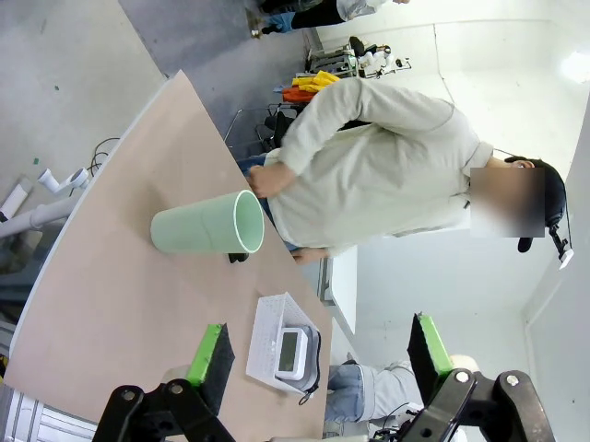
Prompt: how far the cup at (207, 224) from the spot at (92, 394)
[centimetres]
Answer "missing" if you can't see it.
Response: A string stretched from the cup at (207, 224) to the spot at (92, 394) would measure 27.5 centimeters.

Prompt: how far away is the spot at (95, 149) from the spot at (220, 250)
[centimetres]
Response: Measured in 3D, the distance from the spot at (220, 250) to the spot at (95, 149) is 121.4 centimeters.

